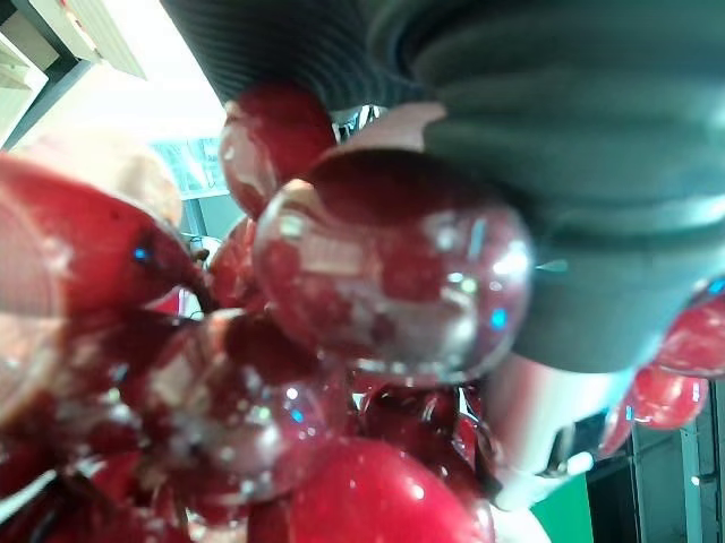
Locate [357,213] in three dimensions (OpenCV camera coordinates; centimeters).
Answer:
(-0.2, -1.3, 5.9)

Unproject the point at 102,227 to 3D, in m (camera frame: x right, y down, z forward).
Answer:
(-0.057, -0.014, 0.076)

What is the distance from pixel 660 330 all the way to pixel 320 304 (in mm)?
62

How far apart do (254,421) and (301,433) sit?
0.011 meters

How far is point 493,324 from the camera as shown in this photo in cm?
6.3

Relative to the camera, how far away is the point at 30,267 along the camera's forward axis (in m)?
0.070

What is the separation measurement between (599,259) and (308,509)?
0.077 m

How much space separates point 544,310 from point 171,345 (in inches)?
2.93

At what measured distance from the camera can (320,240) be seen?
61 mm

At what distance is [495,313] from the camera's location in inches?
2.43

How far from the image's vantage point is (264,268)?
0.223ft

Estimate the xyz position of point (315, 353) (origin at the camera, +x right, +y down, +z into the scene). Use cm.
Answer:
(-1.1, 1.3, 7.2)

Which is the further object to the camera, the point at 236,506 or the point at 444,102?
the point at 236,506

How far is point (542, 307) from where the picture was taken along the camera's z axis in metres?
0.064

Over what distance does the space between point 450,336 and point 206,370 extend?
0.049 meters

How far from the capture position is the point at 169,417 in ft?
0.244

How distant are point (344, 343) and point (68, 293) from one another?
5.9 centimetres

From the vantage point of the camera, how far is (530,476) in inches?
3.28

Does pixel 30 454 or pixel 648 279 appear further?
pixel 30 454

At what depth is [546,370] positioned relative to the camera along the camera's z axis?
7.0 centimetres
